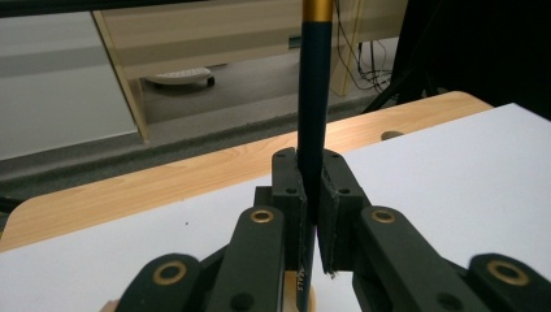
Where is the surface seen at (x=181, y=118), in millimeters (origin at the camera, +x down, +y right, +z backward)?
(-204, -517, -1542)

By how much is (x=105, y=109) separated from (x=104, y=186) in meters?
1.016

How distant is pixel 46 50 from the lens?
1.011 m

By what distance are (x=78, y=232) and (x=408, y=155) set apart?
1.400 ft

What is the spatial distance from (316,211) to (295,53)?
2.278m

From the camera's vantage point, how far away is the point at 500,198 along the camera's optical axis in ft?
1.128

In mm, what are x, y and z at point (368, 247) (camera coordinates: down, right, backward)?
(22, 22, -68)

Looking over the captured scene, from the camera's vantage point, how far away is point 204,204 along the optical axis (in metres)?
0.336

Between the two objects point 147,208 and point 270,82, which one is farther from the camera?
point 270,82

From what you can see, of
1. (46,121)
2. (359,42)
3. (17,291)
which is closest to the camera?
(17,291)

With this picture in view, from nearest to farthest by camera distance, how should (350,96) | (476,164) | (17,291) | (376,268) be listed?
(376,268) → (17,291) → (476,164) → (350,96)

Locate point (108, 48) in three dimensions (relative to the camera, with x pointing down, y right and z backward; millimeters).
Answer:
(-420, -653, -1093)

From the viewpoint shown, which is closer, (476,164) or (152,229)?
(152,229)

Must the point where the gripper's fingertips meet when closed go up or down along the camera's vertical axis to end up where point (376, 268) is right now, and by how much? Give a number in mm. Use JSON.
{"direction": "down", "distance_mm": 18}

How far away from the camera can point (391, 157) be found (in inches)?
15.73

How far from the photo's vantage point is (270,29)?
132.0 cm

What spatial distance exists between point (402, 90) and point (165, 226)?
4.541 ft

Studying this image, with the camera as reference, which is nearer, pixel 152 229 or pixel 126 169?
pixel 152 229

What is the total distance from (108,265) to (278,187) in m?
0.278

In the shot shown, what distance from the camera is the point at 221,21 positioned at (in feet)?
3.978

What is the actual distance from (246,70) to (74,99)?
1107 millimetres

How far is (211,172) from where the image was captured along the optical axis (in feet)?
1.332

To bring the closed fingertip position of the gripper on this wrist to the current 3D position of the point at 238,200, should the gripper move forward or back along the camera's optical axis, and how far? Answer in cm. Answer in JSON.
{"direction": "forward", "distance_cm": 22.7}

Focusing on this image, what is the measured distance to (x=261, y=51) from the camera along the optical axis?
1.369 m

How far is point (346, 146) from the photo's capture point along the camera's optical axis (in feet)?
1.485

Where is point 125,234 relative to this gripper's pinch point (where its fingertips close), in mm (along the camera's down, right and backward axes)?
(78, -174, -193)

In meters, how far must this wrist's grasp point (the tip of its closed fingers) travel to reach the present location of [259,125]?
1.407
